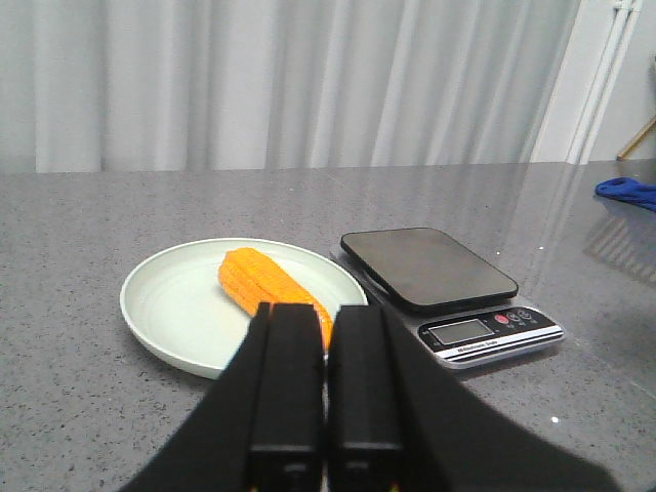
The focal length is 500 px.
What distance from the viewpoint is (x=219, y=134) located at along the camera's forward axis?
2.489ft

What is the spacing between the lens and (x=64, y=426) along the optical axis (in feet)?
0.987

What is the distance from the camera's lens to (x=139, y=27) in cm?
64.1

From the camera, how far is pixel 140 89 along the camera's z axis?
2.212 ft

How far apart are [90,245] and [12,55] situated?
0.277m

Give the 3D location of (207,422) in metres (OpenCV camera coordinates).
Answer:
(-0.018, 0.029, 0.073)

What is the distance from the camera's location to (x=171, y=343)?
375mm

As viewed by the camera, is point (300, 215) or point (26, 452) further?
point (300, 215)

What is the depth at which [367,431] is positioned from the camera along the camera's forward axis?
79 mm

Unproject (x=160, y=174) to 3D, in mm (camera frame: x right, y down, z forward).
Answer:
(-242, -69, 723)

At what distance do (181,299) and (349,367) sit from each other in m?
0.366

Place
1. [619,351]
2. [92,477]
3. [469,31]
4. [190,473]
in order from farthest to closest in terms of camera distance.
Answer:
[469,31] → [619,351] → [92,477] → [190,473]

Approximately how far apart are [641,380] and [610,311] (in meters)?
0.121

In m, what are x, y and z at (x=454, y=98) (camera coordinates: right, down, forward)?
(0.228, -0.226, 0.917)

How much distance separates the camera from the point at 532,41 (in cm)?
96.7

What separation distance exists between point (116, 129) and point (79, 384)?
0.444 m

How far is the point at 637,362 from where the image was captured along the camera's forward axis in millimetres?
446

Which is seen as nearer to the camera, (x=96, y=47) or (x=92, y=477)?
(x=92, y=477)

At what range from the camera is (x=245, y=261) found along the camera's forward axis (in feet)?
1.400

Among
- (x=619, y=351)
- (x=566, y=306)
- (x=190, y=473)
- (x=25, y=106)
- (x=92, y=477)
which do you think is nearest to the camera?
(x=190, y=473)

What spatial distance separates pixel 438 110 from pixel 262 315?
851mm

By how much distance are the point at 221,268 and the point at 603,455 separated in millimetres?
316
